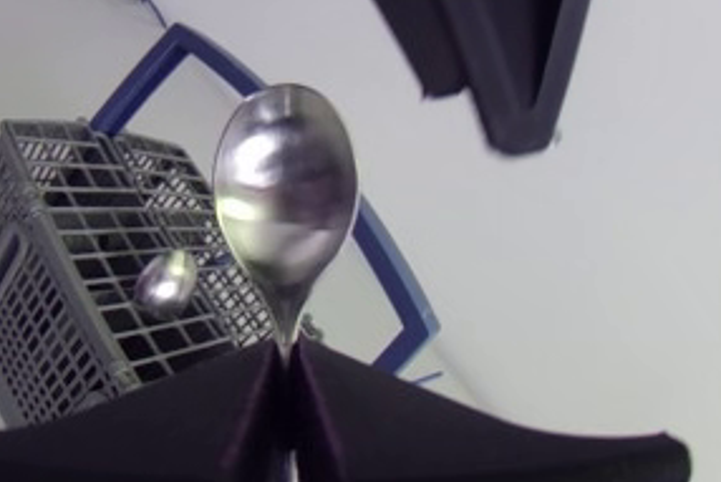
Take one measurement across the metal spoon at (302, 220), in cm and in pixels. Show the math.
Real size ≈ 2.4 cm
Edge pixels: (220, 220), (351, 220)
Apparent size = 351 - 220 = 131 px
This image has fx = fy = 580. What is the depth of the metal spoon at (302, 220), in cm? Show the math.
Distance = focal length × real size / apparent size = 580 × 2.4 / 131 = 10.6 cm
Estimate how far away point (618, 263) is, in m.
0.638
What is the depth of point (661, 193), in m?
0.609
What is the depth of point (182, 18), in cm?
96.3
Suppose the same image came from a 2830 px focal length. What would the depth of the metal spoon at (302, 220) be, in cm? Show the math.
Distance = focal length × real size / apparent size = 2830 × 2.4 / 131 = 51.8 cm
